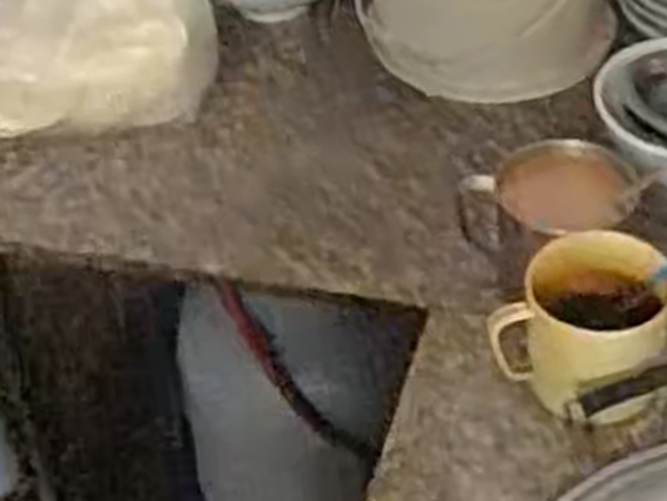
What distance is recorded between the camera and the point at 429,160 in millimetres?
1131

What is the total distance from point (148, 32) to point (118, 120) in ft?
0.27

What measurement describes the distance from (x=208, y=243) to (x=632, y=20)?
408mm

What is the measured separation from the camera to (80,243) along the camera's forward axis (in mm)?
1082

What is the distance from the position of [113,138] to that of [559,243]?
455 millimetres

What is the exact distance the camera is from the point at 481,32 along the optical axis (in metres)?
1.12

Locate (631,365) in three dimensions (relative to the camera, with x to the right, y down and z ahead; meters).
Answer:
(0.191, 0.074, 0.837)

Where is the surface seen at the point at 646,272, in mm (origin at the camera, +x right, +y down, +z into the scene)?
(207, 15, 859)

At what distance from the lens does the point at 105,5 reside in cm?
112.1

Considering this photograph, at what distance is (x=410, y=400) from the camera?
905 mm

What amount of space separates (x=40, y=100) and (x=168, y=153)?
0.12 m

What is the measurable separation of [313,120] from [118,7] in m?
0.20

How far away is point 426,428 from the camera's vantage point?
885 mm

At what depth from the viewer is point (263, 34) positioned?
4.248 feet

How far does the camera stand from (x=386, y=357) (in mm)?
1232

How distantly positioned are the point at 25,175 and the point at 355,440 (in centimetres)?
42.1

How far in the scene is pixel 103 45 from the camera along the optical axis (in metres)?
1.15

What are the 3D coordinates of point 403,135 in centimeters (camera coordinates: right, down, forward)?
(6.2, -10.2, 116.5)
